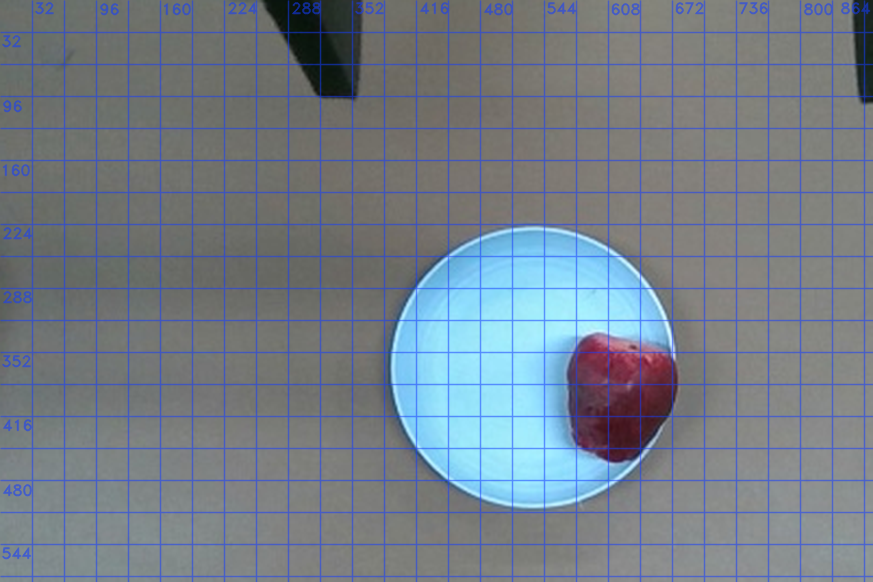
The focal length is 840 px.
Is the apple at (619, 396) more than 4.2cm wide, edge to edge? yes
